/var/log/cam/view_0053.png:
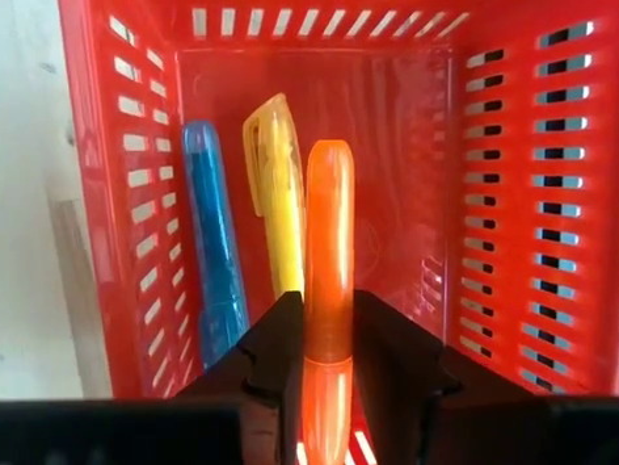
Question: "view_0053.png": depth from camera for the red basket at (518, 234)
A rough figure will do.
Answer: 130 millimeters

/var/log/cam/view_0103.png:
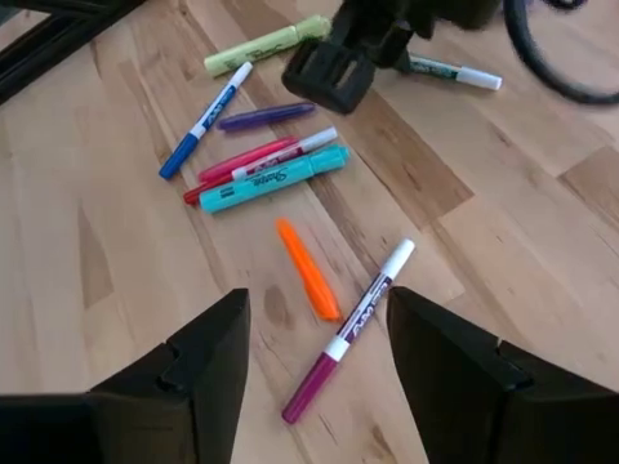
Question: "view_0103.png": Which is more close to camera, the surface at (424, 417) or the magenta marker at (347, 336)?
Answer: the surface at (424, 417)

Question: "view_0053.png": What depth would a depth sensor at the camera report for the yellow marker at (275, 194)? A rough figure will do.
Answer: 117 millimeters

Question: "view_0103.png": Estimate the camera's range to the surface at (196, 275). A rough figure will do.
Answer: 322 millimeters

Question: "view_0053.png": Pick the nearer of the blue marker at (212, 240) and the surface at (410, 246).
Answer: the blue marker at (212, 240)

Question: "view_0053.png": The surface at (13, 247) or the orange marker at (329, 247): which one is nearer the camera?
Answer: the orange marker at (329, 247)

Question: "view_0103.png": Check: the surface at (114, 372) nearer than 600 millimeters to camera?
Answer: yes

